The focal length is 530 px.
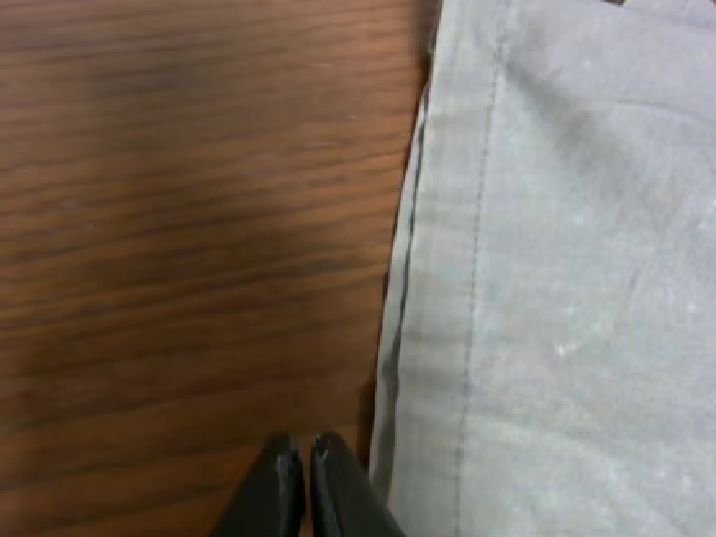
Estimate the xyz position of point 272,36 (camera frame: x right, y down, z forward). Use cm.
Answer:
(-2.6, -7.1, 16.0)

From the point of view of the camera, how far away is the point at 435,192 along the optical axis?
0.494ft

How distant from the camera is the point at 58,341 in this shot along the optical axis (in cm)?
12.0

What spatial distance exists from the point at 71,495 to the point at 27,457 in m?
0.01

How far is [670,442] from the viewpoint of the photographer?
0.463 feet

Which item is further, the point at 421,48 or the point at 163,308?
the point at 421,48

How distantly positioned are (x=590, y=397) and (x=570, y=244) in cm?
4.0

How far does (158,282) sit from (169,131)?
4.3 centimetres

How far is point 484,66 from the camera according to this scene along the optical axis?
0.16 metres

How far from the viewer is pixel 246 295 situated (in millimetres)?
135

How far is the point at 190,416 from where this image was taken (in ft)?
0.40

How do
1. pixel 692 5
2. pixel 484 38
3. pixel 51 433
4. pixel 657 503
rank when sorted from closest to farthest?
pixel 51 433
pixel 657 503
pixel 484 38
pixel 692 5

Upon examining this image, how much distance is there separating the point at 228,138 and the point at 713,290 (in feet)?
0.46

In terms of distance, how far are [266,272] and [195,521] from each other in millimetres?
61

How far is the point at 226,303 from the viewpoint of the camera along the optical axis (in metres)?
0.13

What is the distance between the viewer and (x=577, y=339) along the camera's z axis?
14.2 cm

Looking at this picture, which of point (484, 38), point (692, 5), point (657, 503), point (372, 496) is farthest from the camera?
point (692, 5)

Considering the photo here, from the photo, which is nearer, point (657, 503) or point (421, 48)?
point (657, 503)

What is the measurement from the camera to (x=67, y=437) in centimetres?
11.5

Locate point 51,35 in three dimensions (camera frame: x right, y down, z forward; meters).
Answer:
(-0.087, -0.066, 0.143)

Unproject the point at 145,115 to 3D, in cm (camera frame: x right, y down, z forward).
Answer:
(-5.9, -4.3, 14.3)

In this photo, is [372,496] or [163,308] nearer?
[372,496]

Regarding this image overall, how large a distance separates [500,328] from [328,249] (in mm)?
49
